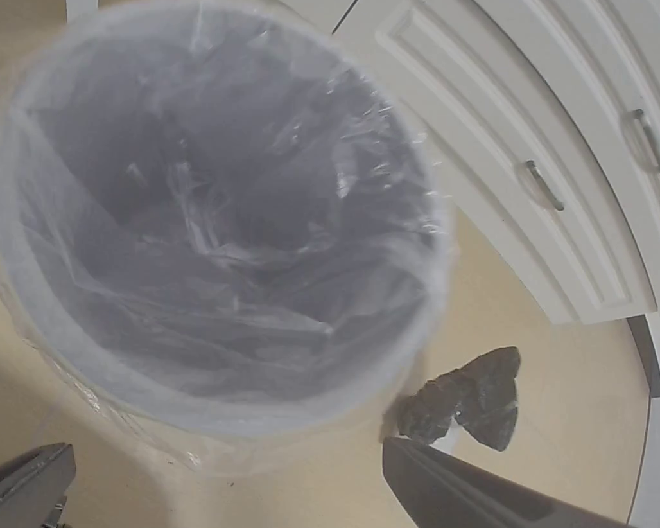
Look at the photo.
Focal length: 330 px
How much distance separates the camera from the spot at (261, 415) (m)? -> 0.117 meters, roughly.
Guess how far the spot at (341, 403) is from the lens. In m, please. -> Somewhere near 0.140 meters.
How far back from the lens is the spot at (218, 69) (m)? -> 0.176 meters or so.
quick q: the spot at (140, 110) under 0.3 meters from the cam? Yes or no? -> yes
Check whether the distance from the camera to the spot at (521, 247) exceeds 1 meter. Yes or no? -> no
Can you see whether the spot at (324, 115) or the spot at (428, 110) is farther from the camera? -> The spot at (428, 110) is the more distant one.
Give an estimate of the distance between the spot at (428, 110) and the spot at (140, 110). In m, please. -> About 0.468 meters, straight-line.
